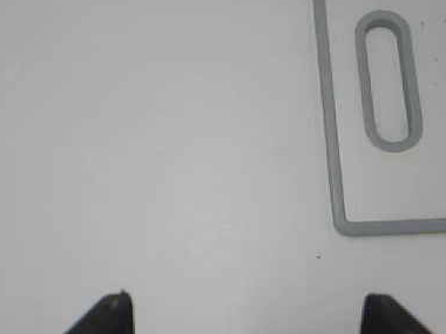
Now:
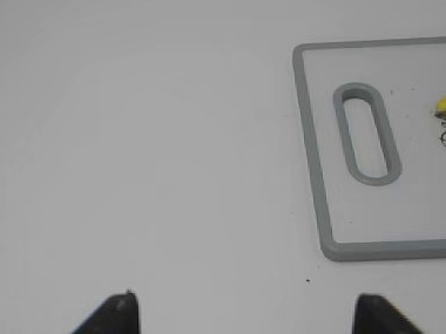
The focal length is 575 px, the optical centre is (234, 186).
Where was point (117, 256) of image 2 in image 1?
[131, 231]
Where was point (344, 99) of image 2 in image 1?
[367, 30]
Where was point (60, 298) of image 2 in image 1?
[80, 277]
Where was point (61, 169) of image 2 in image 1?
[63, 126]
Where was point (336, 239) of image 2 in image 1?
[348, 218]
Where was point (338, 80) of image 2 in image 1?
[363, 6]
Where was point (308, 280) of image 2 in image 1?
[317, 257]
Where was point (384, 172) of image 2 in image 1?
[404, 135]
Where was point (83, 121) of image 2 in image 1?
[80, 61]
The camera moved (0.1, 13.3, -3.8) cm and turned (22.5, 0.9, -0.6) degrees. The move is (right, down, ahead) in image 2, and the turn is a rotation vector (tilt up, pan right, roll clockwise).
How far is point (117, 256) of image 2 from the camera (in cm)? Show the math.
Same point in image 1: (131, 231)
Lens distortion: small
Corrected for the turn = (131, 231) rotated by (-22.5, -0.9, 0.6) degrees = (107, 478)
Parallax in y = 478 - 256 = 222 px
Pixels from centre = 478 - 186 = 292 px
Depth = (focal length * move down - pixels from centre * move ahead) / parallax = (575 * 13.3 - 292 * (-3.8)) / 222 = (7647.5 - (-1109.6)) / 222 = 8757.1 / 222 = 39.4 cm
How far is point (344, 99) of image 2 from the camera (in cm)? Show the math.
Same point in image 1: (367, 30)
Lens distortion: small
Corrected for the turn = (367, 30) rotated by (-22.5, -0.9, 0.6) degrees = (354, 261)
Parallax in y = 261 - 99 = 162 px
Pixels from centre = 261 - 186 = 75 px
Depth = (focal length * move down - pixels from centre * move ahead) / parallax = (575 * 13.3 - 75 * (-3.8)) / 162 = (7647.5 - (-285)) / 162 = 7932.5 / 162 = 49.0 cm
